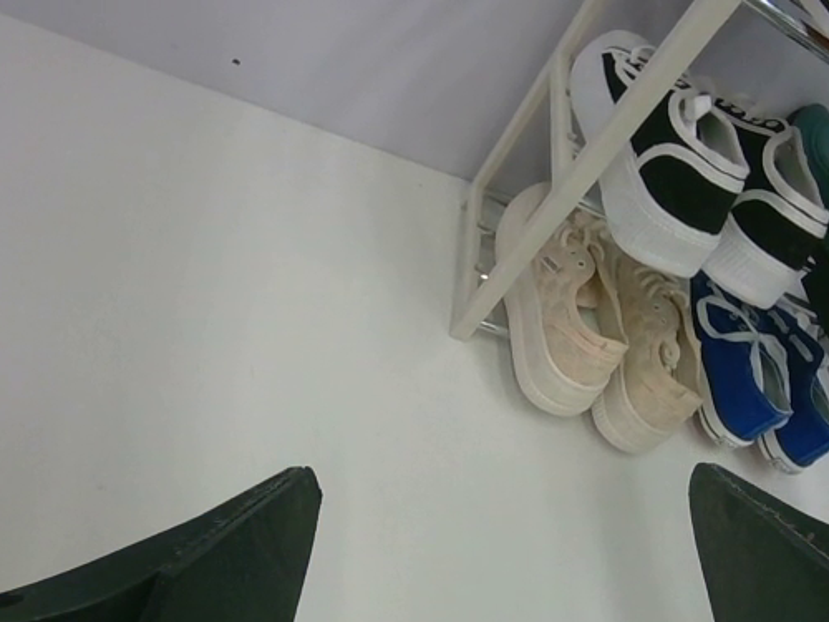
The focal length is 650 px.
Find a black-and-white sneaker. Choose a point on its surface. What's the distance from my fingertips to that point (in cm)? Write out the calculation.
Where the fingertips would meet: at (501, 482), depth ≈ 14.9 cm
Black-and-white sneaker: at (778, 219), depth ≈ 44.1 cm
Ahead = object depth − fingertip depth = 44.1 − 14.9 = 29.2 cm
Right of the fingertips ≈ 19.1 cm
Down from the fingertips ≈ -14.2 cm
Distance = √(ahead² + right² + down²) = √(29.2² + 19.1² + (-14.2)²) = 37.7 cm
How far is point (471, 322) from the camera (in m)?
0.586
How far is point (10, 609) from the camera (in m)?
0.069
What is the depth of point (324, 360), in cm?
52.4
